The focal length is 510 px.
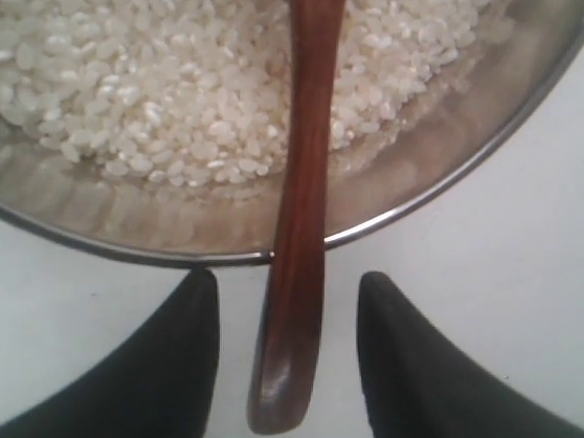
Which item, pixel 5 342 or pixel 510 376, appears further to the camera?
pixel 510 376

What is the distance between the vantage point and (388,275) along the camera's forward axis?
0.790 ft

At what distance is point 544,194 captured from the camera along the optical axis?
246 mm

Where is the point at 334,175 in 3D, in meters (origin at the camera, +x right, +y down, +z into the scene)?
(0.010, -0.011, 0.126)

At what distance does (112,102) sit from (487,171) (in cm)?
17.2

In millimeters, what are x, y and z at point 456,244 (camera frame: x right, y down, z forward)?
(78, 12, 246)

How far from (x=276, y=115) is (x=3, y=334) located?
0.448 feet

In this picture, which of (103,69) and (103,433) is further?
(103,69)

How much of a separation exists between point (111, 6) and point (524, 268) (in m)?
0.246

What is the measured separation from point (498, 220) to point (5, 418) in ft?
0.746

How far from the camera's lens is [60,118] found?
0.323 feet

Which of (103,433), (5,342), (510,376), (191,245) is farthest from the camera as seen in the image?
(510,376)

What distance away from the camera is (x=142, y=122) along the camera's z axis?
10.6 cm

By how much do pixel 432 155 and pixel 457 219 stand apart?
12.4 cm

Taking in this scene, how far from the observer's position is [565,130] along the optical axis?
0.743ft

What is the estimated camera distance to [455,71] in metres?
0.124

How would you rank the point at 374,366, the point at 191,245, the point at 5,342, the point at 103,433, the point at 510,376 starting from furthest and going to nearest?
the point at 510,376 > the point at 5,342 > the point at 191,245 > the point at 374,366 > the point at 103,433

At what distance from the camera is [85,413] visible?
6.5 cm

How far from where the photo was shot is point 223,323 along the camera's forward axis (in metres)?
0.219

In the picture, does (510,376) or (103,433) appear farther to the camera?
(510,376)

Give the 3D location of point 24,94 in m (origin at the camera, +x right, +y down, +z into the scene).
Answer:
(-0.049, -0.023, 0.093)

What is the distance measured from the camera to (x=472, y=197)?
0.231m

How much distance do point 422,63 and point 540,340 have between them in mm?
258
